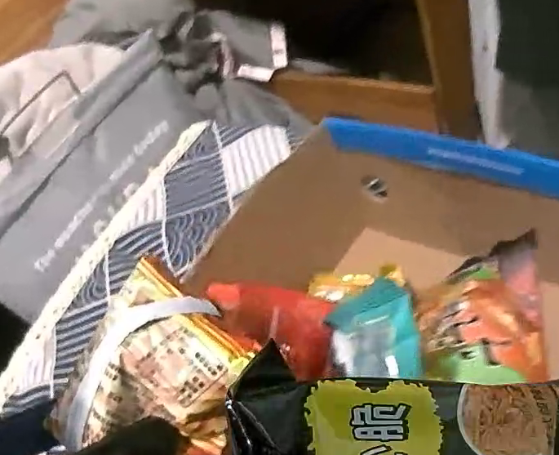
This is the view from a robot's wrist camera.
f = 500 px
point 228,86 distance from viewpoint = 96.1 centimetres
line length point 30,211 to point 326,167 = 34.6 centimetres
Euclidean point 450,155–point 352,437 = 23.1 centimetres
